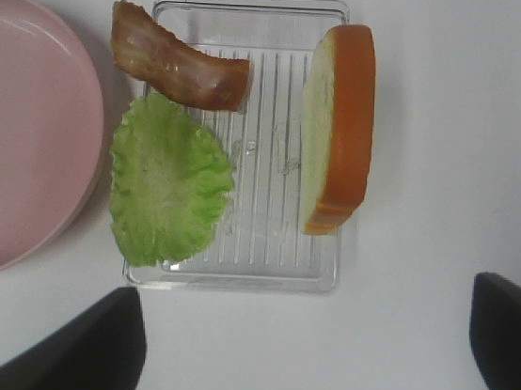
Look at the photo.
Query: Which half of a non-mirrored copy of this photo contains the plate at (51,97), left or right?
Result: left
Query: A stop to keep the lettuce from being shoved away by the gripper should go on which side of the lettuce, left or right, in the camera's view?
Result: left
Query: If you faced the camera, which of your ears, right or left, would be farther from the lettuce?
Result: left
